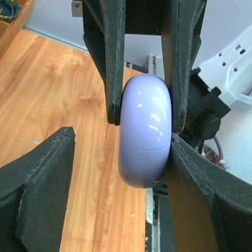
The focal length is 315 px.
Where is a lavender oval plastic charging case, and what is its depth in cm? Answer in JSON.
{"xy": [145, 131], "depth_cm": 11.5}
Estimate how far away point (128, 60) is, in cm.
81.1
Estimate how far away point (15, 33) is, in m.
0.636
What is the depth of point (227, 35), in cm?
75.5
